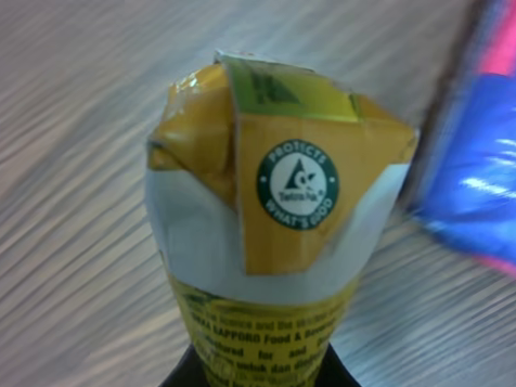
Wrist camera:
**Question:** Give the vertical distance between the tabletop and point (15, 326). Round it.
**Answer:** Its height is 0 centimetres.

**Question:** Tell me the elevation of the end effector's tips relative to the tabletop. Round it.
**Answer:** I'd estimate 10 centimetres.

